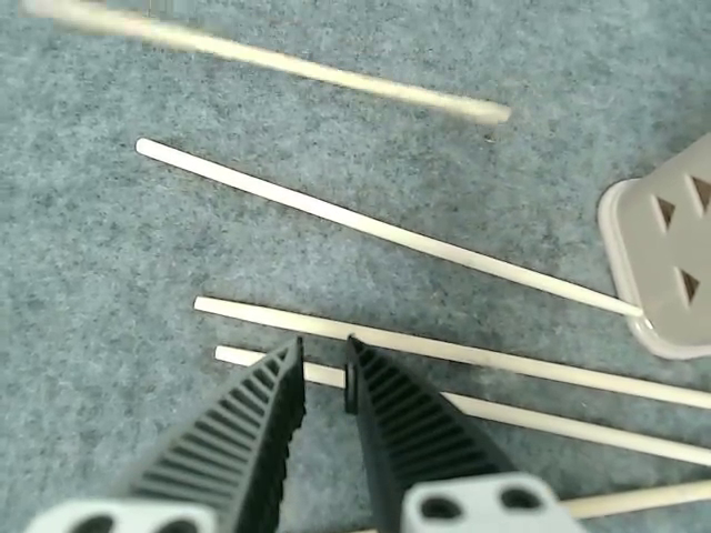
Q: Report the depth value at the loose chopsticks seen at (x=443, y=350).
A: Approximately 6.4 inches.
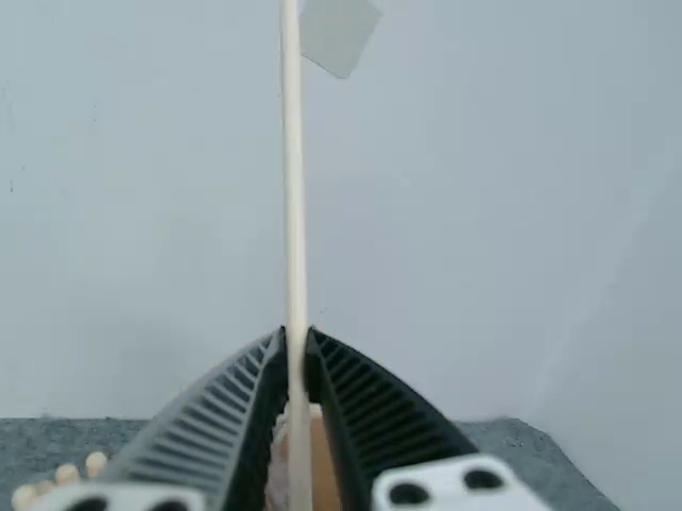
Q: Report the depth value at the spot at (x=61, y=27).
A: Approximately 14.8 inches.
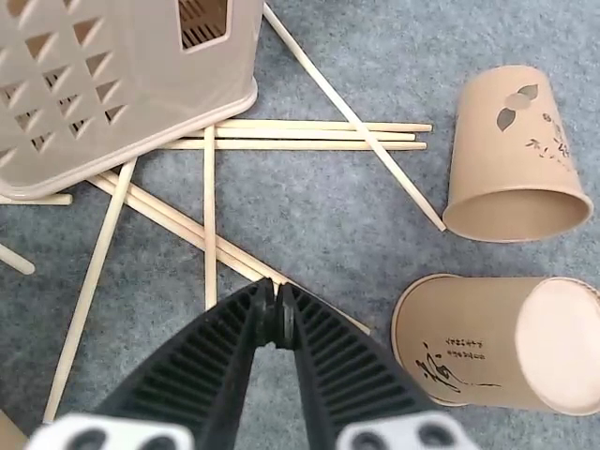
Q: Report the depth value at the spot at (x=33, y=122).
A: Approximately 6.4 inches.
